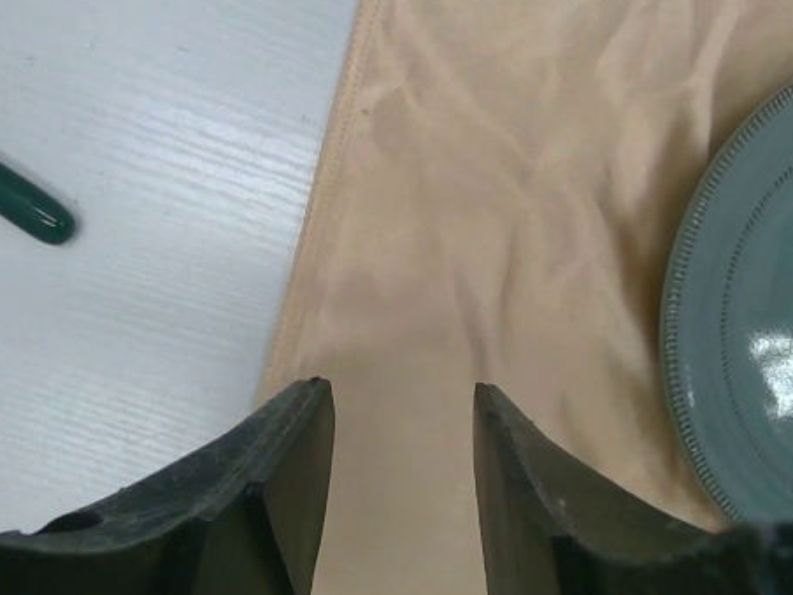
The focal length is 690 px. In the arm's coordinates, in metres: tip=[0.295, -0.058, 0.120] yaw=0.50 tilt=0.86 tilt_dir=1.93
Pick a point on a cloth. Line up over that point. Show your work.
Cloth: pixel (562, 48)
Where the gripper would land: (366, 347)
Error right in the image: about 0.075 m
Error up in the image: about 0.114 m
Image right, in the arm's axes = (cos(yaw), sin(yaw)) = (cos(0.50), sin(0.50)) = (0.878, 0.479)
Image up, in the arm's axes = (-sin(yaw), cos(yaw)) = (-0.479, 0.878)
Move = error right * image right + error up * image up = 0.075 * (0.878, 0.479) + 0.114 * (-0.479, 0.878) = (0.011, 0.136) m
Goal = tip + move = (0.295, -0.058) + (0.011, 0.136) = (0.306, 0.078) m
Length of the move = sqrt(0.011^2 + 0.136^2) = 0.136 m
Lined up already (within 0.02 m)? 0.136 >= 0.02, so no
